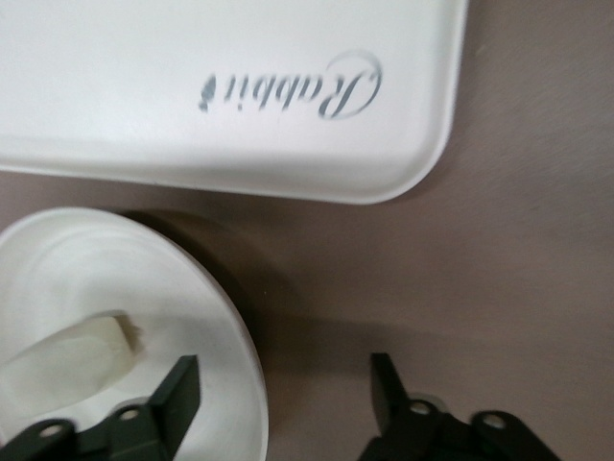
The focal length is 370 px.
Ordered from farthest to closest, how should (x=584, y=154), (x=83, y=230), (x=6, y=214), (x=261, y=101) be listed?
(x=6, y=214) → (x=83, y=230) → (x=261, y=101) → (x=584, y=154)

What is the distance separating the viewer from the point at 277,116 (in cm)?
17.1

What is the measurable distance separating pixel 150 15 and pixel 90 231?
0.115m

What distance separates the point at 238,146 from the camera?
17.9 centimetres

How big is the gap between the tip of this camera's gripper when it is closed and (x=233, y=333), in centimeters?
3.8

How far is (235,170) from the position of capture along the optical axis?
18.1 cm

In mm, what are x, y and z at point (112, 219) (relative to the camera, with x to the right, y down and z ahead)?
(-100, -6, 189)

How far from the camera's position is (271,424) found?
8.11 inches

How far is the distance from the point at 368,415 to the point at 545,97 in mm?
164

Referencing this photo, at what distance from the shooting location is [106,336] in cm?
19.8

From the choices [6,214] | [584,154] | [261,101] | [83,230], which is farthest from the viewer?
[6,214]

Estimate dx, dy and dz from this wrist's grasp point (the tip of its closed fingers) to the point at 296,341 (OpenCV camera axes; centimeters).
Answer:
(0.4, -0.3, 2.8)

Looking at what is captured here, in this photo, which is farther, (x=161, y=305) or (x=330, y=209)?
(x=161, y=305)

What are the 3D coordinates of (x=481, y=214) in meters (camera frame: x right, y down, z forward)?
(0.073, -0.007, 0.157)

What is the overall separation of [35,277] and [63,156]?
2.84 inches

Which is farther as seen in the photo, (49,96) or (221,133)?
(49,96)

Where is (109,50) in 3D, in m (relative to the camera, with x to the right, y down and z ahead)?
(-0.102, -0.093, 0.189)

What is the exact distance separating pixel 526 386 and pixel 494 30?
0.151m

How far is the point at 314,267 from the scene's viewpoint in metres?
0.182

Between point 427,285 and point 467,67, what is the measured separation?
0.093 metres

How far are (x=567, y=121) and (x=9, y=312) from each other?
0.302m

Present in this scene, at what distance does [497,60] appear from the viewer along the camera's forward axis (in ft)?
0.475

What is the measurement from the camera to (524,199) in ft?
0.495

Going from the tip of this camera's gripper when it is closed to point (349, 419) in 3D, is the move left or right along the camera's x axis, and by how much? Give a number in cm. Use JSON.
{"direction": "right", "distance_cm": 3.2}

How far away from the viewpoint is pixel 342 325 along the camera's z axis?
0.183m

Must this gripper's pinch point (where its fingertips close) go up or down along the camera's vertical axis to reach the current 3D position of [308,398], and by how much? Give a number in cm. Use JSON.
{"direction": "down", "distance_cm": 2.8}
